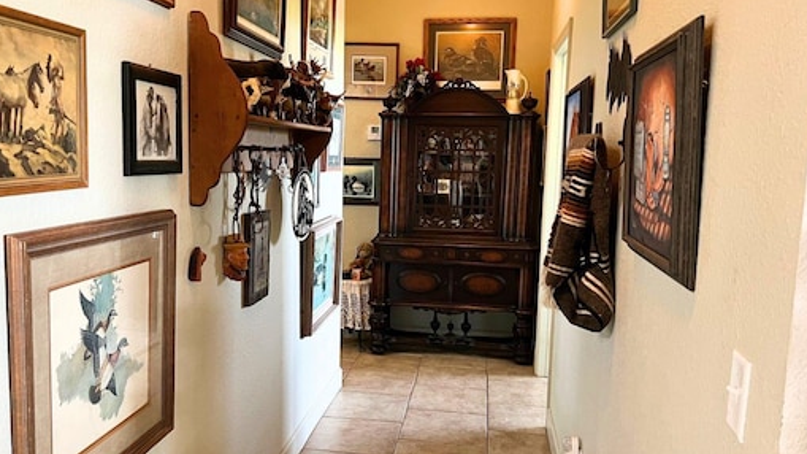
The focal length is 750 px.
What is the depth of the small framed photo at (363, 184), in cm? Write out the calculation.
Edge pixels: (361, 158), (361, 205)
Real span ~ 33.5 cm
Apparent span = 205 - 158 = 47 px
Depth = focal length * real span / apparent span = 750 * 33.5 / 47 = 534.6 cm
